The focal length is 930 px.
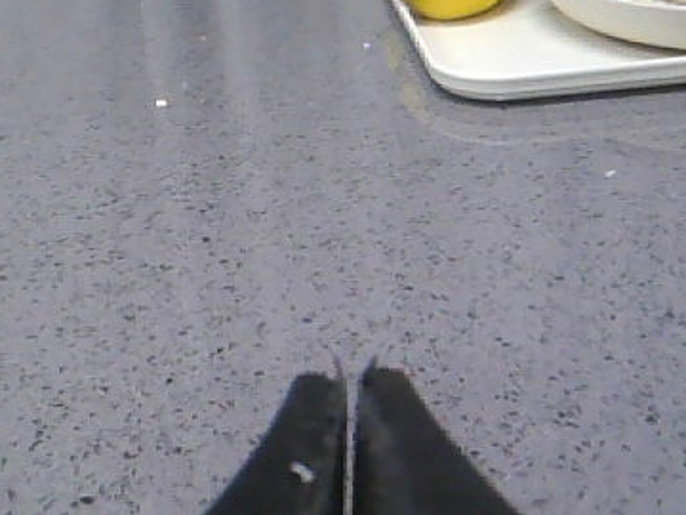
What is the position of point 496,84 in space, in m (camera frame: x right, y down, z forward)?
(0.066, -0.074, 0.399)

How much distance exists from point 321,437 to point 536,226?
21.7 cm

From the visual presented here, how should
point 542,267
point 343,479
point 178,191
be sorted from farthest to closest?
point 178,191, point 542,267, point 343,479

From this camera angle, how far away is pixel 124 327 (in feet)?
0.898

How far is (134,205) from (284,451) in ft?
0.852

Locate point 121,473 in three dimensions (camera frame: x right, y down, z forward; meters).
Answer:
(-0.051, 0.050, 0.219)

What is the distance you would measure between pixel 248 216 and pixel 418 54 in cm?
16.8

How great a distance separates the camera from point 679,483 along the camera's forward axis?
0.205 metres

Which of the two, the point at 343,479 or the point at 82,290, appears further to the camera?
the point at 82,290

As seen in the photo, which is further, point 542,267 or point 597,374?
point 542,267

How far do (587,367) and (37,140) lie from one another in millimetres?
275

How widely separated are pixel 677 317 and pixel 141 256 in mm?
167

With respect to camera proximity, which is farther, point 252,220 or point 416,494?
point 252,220

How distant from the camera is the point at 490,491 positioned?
0.089 meters

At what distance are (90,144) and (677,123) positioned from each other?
0.247 meters

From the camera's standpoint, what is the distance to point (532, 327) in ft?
0.848

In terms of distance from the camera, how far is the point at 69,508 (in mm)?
211

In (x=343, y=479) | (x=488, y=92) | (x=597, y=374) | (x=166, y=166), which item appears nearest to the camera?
(x=343, y=479)

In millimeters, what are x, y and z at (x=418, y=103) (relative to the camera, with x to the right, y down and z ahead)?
(34, -69, 417)

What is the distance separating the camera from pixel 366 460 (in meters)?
0.102

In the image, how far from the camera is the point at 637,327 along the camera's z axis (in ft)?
0.836

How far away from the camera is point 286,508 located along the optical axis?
87 mm

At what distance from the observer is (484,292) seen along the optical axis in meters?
0.275
